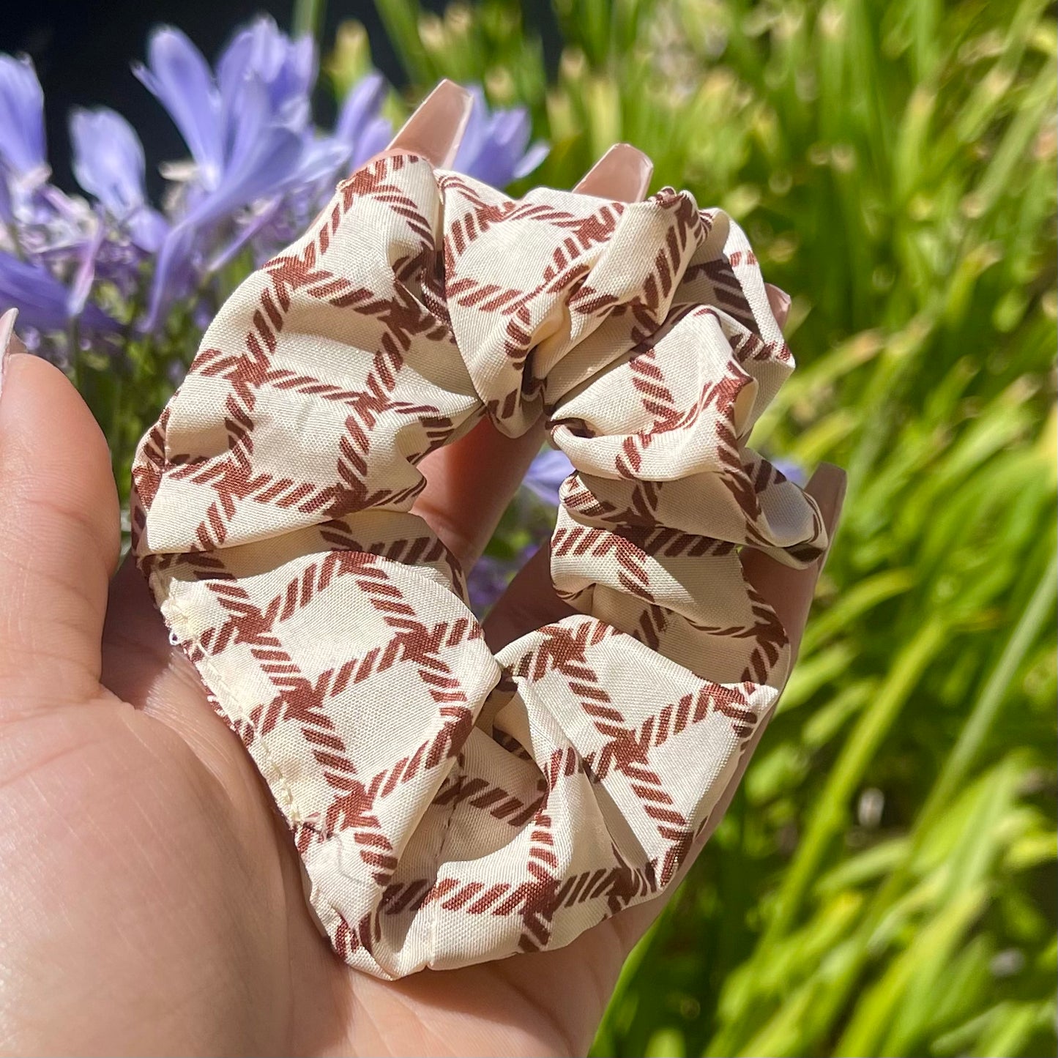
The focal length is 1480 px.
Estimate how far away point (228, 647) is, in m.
0.233
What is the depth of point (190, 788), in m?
0.228
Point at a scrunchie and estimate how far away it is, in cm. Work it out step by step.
Position in the image: (380, 599)
Endpoints: (463, 960), (494, 192)
Size in the image = √((494 − 463)² + (960 − 192)²) = 769 px
Actual size ≈ 12.4 cm
Distance = focal length × actual size / size in the image = 1480 × 12.4 / 769 = 23.9 cm
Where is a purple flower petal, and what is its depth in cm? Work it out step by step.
Position in the image: (233, 194)
Endpoints: (144, 325), (273, 126)
Size in the image = √((273 − 144)² + (325 − 126)²) = 237 px
Actual size ≈ 3.6 cm
Distance = focal length × actual size / size in the image = 1480 × 3.6 / 237 = 22.5 cm
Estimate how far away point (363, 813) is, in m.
0.229
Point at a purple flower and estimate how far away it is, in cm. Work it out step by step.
Position in the image: (226, 135)
Endpoints: (154, 327), (263, 18)
Size in the image = √((263 − 154)² + (327 − 18)²) = 328 px
Actual size ≈ 5.0 cm
Distance = focal length × actual size / size in the image = 1480 × 5.0 / 328 = 22.6 cm
